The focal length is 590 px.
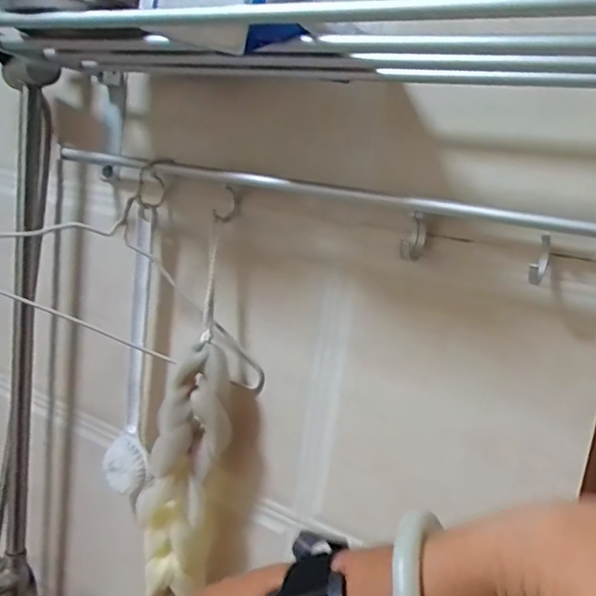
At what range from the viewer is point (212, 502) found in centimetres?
63.4

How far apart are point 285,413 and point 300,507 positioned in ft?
0.304

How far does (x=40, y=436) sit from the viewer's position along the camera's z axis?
857 millimetres

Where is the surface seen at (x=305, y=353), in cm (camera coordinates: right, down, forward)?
(0.8, 5.5, 58.8)

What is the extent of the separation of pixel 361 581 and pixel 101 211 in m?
0.633

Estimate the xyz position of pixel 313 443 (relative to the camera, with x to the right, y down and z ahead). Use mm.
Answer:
(15, 144, 583)

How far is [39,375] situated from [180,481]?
1.082ft

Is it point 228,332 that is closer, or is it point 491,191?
point 491,191

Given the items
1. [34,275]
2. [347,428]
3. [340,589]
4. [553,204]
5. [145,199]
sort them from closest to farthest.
[340,589] < [553,204] < [347,428] < [145,199] < [34,275]

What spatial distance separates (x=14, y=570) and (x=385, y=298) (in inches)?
26.07

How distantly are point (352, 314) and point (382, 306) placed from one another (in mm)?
32

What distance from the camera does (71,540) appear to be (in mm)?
909

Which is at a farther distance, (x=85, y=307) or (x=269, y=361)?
(x=85, y=307)

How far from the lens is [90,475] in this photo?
0.892 m

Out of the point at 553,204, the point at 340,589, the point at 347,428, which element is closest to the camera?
the point at 340,589

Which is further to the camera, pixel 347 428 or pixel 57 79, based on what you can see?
pixel 57 79

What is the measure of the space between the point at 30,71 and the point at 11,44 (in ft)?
0.174

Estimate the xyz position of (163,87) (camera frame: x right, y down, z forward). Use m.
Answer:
(-0.157, -0.246, 0.688)

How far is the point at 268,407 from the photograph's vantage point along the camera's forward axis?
628mm

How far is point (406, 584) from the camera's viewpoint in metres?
0.202

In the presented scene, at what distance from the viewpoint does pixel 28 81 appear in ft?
2.132

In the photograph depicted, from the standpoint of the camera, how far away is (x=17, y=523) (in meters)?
0.838

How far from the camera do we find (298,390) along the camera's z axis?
0.600 metres
